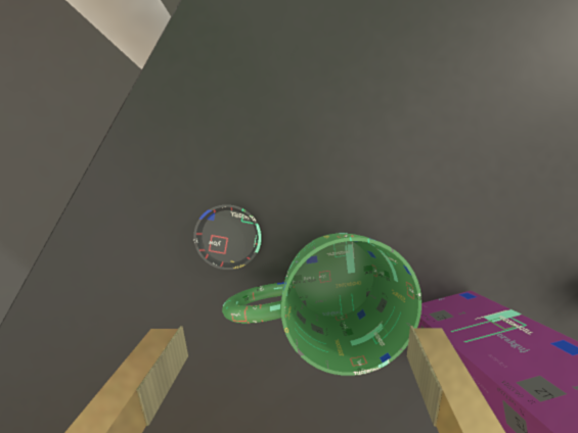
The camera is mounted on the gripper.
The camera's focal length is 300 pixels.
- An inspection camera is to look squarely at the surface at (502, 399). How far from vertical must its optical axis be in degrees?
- approx. 90 degrees
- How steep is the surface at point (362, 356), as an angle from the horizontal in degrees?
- approx. 89 degrees
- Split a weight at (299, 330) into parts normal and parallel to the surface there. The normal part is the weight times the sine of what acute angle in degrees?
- approx. 3 degrees
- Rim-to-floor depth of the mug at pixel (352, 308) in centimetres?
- approx. 7.2 centimeters
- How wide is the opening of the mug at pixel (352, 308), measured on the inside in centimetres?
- approx. 7.8 centimeters
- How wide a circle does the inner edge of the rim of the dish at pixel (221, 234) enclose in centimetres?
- approx. 4.7 centimeters
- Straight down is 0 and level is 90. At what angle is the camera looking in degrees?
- approx. 2 degrees
